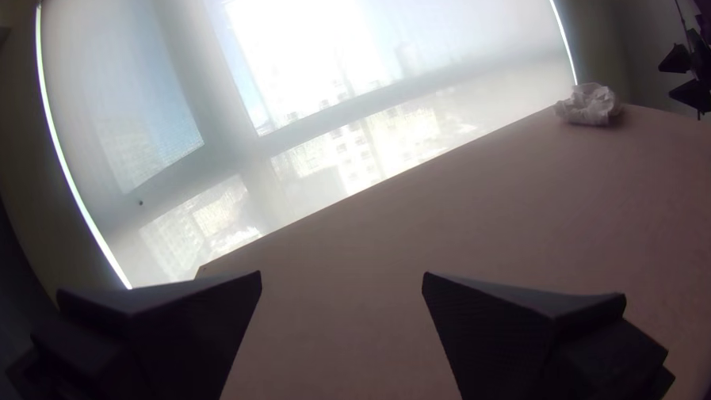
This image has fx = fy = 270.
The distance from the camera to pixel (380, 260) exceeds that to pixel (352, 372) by 12.1 centimeters.
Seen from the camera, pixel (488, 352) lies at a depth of 6.1 centimeters.
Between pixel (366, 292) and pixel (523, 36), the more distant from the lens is pixel (523, 36).
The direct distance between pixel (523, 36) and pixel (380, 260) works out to 96.8 centimeters.
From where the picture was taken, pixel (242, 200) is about 63.8 centimeters away.
